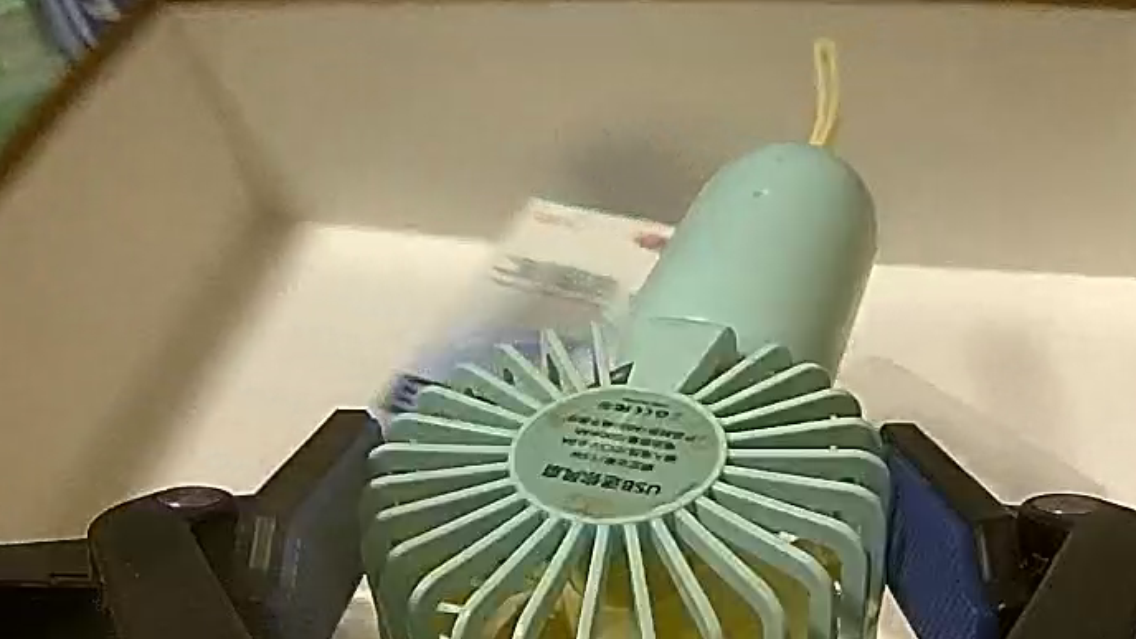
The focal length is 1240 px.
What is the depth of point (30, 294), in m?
0.360
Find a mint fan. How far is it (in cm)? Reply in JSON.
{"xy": [624, 552], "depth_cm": 11.3}
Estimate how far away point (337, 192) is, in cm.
45.6
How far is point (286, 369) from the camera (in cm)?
41.9
